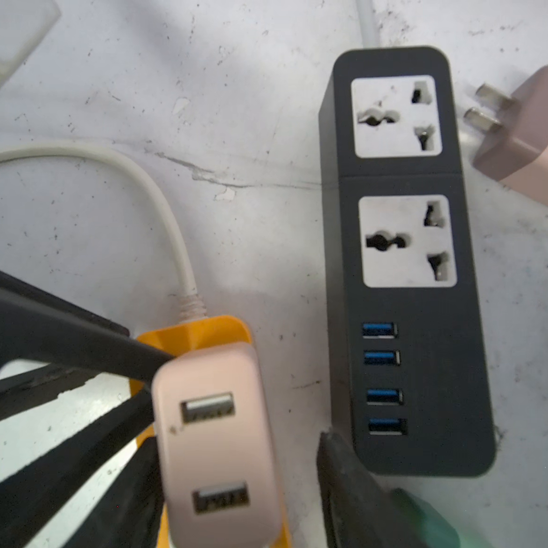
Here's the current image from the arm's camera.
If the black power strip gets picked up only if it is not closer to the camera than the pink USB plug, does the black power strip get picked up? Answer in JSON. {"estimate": "yes"}
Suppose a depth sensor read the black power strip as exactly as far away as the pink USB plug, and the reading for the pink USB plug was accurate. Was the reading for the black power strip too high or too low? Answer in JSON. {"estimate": "too low"}
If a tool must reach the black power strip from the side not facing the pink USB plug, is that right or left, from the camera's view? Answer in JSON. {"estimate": "right"}
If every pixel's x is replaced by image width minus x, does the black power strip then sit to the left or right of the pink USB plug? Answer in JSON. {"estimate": "left"}
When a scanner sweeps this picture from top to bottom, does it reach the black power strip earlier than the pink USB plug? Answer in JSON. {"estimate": "yes"}
